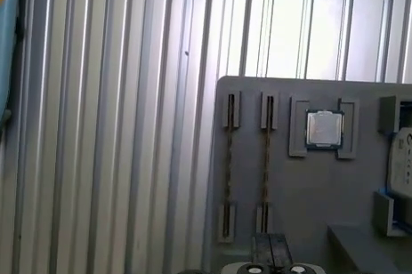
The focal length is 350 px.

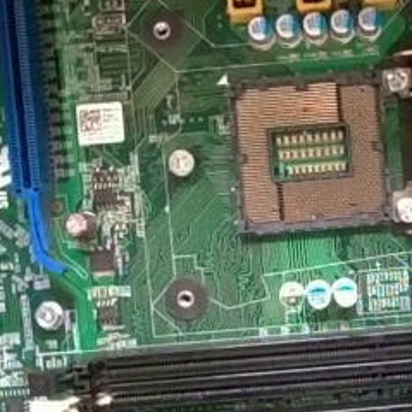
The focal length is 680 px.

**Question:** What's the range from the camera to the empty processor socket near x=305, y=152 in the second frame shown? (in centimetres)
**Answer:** 18.8 cm

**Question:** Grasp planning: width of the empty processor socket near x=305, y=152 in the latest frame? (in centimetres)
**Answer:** 3.9 cm

